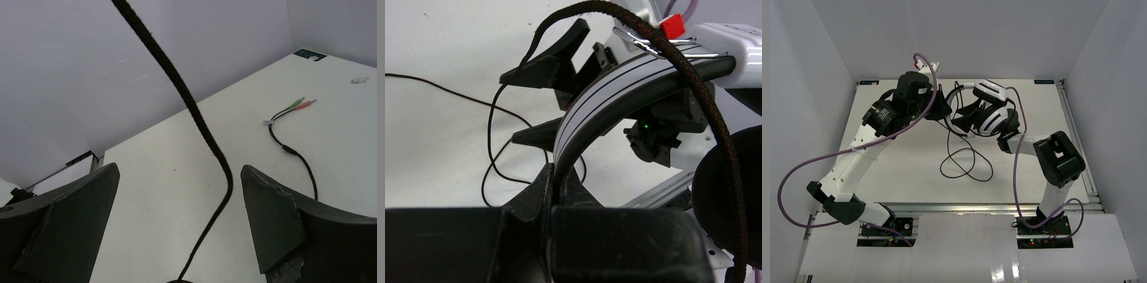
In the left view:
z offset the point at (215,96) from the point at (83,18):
13.4 cm
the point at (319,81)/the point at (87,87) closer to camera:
the point at (319,81)
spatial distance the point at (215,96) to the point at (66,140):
48.7 cm
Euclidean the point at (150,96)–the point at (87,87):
18.1 cm
